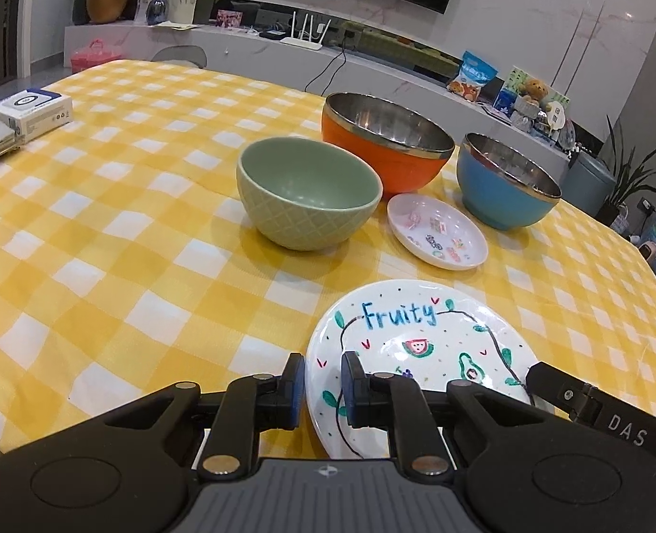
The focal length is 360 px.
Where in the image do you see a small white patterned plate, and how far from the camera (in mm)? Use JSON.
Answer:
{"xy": [437, 237], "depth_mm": 292}

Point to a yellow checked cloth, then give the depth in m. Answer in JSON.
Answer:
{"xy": [111, 225], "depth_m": 0.205}

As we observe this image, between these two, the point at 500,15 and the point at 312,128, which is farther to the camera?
the point at 500,15

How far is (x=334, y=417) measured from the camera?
0.143m

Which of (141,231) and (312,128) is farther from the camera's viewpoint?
(312,128)

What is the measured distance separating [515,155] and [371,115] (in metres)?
0.183

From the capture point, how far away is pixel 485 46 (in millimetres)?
1394

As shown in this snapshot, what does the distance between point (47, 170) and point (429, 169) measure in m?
0.327

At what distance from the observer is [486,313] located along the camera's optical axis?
0.207 m

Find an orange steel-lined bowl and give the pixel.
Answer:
[387, 137]

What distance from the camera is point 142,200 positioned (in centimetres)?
23.1

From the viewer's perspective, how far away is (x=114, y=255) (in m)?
0.188

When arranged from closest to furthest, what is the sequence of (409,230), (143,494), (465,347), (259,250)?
1. (143,494)
2. (465,347)
3. (259,250)
4. (409,230)

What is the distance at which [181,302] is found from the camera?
180 mm

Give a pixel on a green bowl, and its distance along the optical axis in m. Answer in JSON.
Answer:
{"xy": [309, 192], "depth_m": 0.261}

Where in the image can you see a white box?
(32,111)

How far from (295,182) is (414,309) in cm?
12.7

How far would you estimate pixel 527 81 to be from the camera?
1.409 meters

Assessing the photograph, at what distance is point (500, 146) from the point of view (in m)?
0.367

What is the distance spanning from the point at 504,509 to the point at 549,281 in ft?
1.072

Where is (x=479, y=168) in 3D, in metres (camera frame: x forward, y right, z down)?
(0.307, 0.143, -0.093)

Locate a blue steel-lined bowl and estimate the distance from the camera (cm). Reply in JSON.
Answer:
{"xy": [507, 182], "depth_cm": 29.1}

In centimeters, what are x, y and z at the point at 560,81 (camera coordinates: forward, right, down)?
(137.6, 120.8, -97.4)
